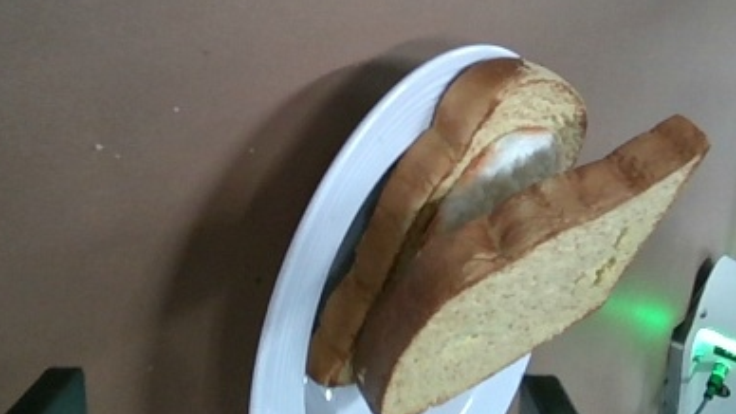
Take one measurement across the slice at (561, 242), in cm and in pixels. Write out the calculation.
Real size ≈ 15.2 cm
Edges: (357, 371), (704, 154)
Apparent size = √((704 − 357)² + (371 − 154)²) = 409 px
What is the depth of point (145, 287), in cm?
22.3
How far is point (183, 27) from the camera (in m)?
0.215
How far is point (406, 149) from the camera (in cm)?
26.6
